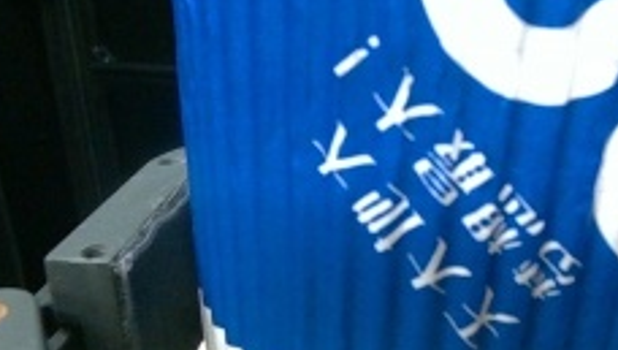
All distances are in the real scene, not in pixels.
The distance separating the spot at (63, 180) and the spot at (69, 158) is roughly 0.05m.
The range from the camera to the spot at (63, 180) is 1.40m.
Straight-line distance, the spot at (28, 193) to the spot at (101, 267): 1.38m.
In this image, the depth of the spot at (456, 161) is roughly 0.05m.
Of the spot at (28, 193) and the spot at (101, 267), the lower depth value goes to the spot at (101, 267).
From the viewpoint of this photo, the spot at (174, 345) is 0.08m away.
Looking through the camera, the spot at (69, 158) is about 1.38m away.
